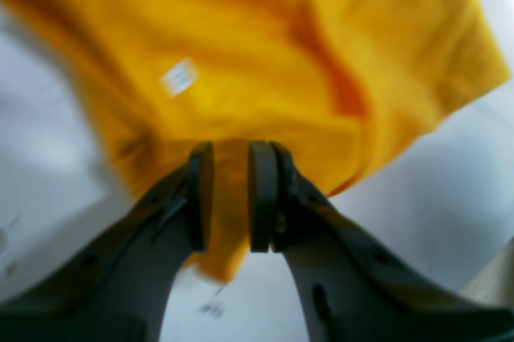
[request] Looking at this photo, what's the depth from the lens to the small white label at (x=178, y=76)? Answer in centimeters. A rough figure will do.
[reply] 14
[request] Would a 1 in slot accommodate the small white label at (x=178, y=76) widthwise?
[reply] yes
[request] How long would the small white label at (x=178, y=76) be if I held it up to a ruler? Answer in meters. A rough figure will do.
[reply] 0.02
